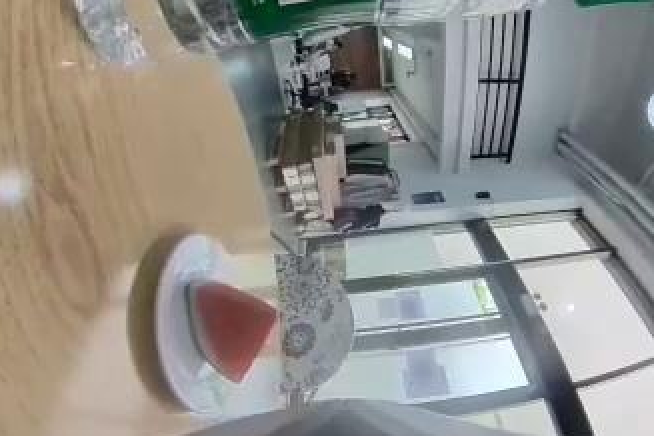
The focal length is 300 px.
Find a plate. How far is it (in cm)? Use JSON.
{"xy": [167, 345], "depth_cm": 17.8}
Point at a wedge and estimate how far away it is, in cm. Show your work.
Pixel: (237, 329)
Edge pixels: (190, 295), (261, 351)
Span in the image = sqrt((261 - 190)**2 + (351 - 295)**2) = 90 px
True span ~ 6.9 cm
Depth = focal length * true span / span in the image = 300 * 6.9 / 90 = 23.0 cm
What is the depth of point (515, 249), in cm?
350.7
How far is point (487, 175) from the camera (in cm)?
412.6
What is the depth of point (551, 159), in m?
4.22
